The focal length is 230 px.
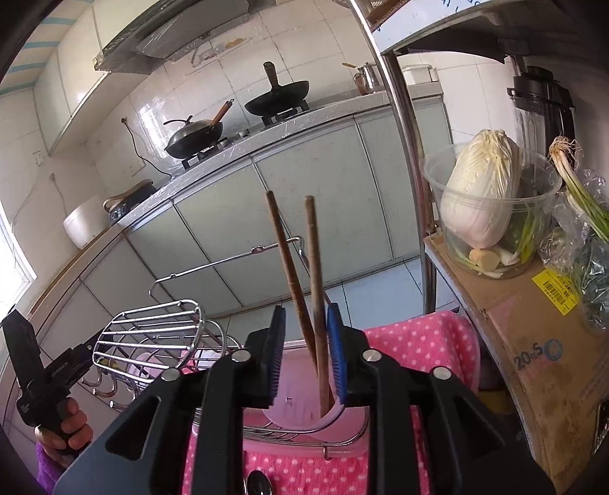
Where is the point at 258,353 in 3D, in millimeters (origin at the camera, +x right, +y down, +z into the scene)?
(-18, 40, 84)

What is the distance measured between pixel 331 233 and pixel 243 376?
2.984 ft

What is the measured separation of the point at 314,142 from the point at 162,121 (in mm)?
1110

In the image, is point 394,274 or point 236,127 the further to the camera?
point 236,127

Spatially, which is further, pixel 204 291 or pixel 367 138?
pixel 204 291

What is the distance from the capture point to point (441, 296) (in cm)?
86.3

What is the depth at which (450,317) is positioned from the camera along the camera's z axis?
0.938 ft

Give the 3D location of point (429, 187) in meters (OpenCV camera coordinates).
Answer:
(0.226, -0.117, 0.375)

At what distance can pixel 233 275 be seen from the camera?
1078 millimetres

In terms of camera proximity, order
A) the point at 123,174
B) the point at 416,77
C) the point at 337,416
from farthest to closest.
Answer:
the point at 123,174, the point at 416,77, the point at 337,416

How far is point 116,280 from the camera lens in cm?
80.6

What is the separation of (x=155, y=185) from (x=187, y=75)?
2.531ft

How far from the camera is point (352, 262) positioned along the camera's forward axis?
1054 mm

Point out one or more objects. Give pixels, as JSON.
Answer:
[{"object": "cardboard box", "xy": [533, 343]}, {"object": "spoon bowl", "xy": [259, 486]}, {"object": "wire utensil rack", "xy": [160, 339]}]

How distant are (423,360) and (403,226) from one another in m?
0.793

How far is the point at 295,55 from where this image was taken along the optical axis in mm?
969

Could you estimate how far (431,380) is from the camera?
2.50 inches

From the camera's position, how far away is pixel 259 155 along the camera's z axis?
0.780 metres
